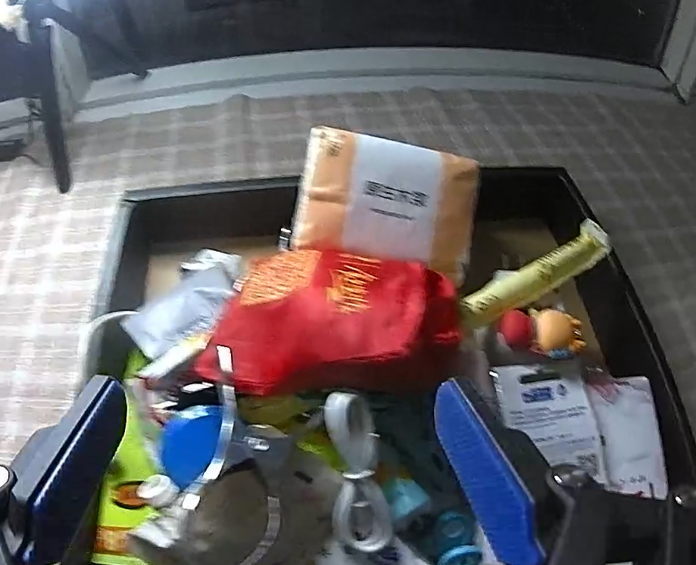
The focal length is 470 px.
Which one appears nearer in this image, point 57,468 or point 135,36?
point 57,468

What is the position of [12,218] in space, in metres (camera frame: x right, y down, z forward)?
(-0.320, -0.058, 0.360)

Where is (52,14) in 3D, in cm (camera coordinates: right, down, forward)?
(-26.0, -24.4, 30.6)

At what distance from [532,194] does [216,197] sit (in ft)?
0.88

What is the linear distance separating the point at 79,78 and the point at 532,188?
507mm

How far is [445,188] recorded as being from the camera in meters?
0.30

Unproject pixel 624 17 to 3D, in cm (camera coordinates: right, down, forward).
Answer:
(51.0, -44.7, 61.5)

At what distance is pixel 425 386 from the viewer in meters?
0.22

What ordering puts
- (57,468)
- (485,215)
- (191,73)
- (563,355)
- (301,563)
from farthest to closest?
(191,73) → (485,215) → (563,355) → (301,563) → (57,468)

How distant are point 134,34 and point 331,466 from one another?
1.664 ft

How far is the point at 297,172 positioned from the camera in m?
0.41

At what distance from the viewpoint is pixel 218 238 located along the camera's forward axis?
0.35 metres

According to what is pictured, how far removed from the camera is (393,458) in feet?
0.70

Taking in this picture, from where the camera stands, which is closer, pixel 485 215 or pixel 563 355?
pixel 563 355

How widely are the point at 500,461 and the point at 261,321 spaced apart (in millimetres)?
151

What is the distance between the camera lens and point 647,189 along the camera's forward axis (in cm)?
42.9

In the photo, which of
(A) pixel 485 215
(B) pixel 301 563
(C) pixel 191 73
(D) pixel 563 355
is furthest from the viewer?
(C) pixel 191 73

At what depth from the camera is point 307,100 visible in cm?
48.3

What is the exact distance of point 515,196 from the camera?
38.2cm

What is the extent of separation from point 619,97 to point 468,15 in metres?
0.25

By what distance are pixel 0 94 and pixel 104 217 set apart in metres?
0.29

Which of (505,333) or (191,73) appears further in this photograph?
(191,73)

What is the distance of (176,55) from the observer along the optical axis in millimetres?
491
